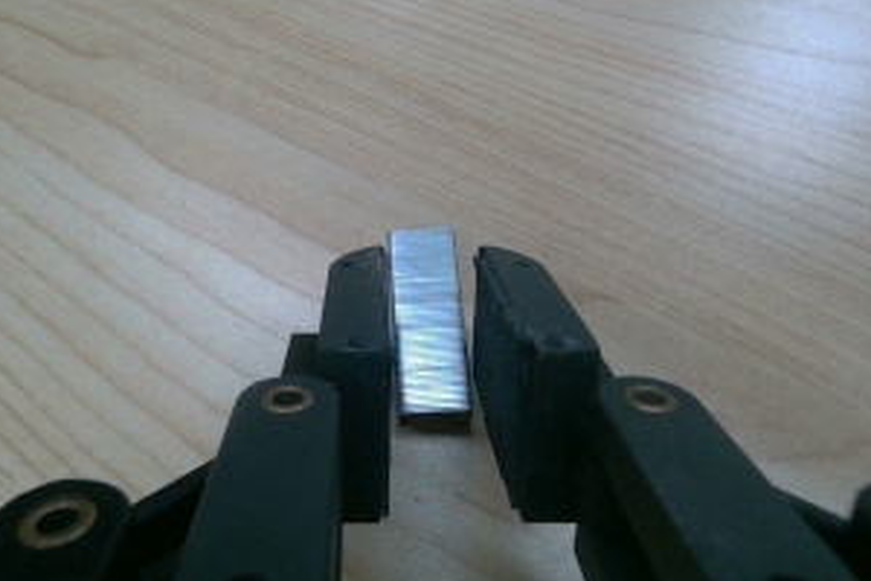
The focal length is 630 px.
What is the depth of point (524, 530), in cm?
10.1
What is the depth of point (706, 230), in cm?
12.6
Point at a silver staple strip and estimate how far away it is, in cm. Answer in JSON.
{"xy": [428, 315], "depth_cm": 9.5}
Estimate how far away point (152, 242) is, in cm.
13.2
